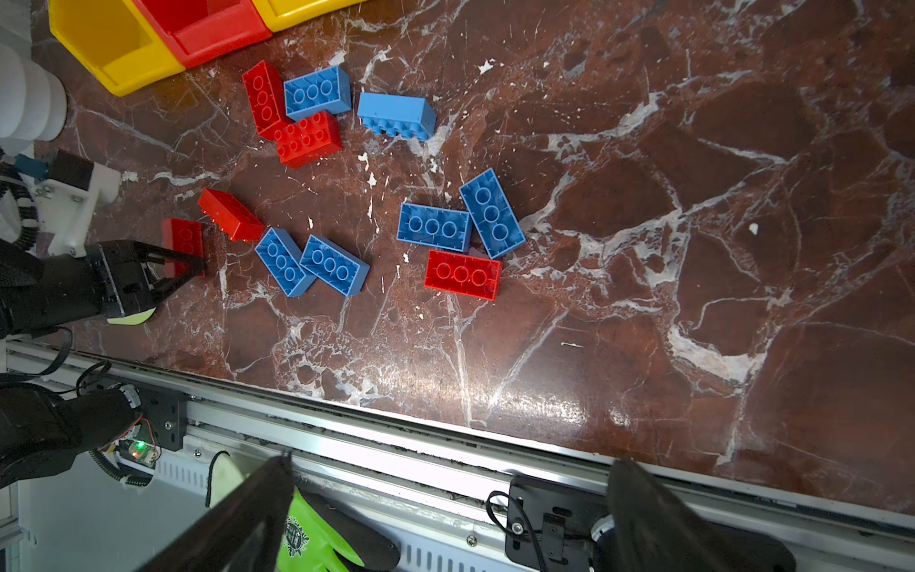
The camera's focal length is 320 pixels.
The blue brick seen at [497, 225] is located 0.20 m from the end effector's fingertips.
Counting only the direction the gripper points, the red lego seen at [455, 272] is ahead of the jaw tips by 0.19 m.
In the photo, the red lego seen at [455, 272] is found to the right of the gripper.
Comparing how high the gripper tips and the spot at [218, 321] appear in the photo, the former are lower.
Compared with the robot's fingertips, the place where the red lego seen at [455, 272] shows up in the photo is higher.
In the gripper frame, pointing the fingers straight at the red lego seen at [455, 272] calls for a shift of 0.01 m to the right and 0.03 m down.
